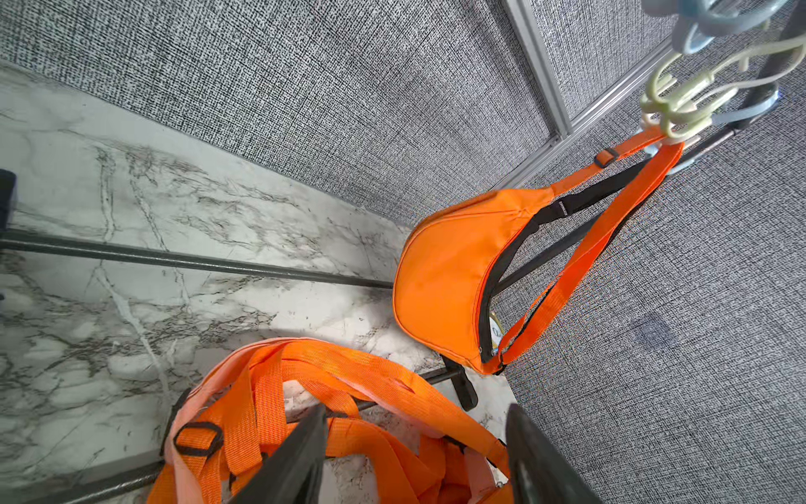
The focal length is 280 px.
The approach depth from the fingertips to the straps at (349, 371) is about 18.9 centimeters.
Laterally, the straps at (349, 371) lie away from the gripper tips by 7.7 centimeters left.
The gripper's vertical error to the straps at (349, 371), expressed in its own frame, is 18.7 centimeters down.
